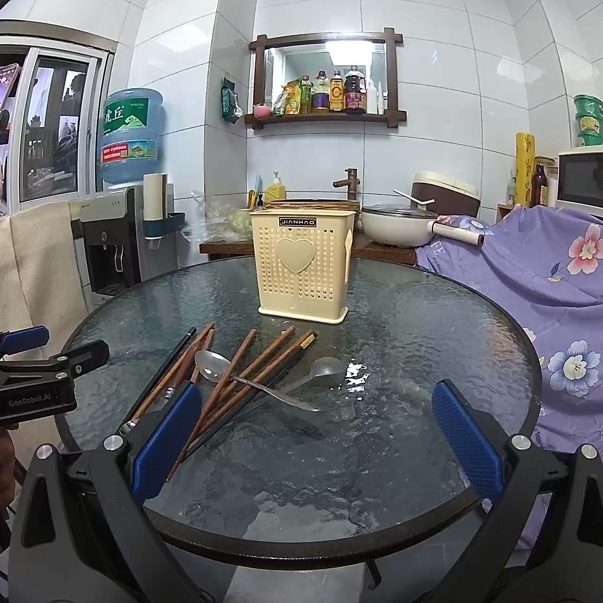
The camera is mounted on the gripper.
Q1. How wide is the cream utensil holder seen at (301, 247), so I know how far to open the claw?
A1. Approx. 13.6 cm.

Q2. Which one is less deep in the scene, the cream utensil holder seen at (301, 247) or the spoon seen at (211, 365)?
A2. The spoon.

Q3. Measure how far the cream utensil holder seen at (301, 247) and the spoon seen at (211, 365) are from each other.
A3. Approx. 19.3 cm.

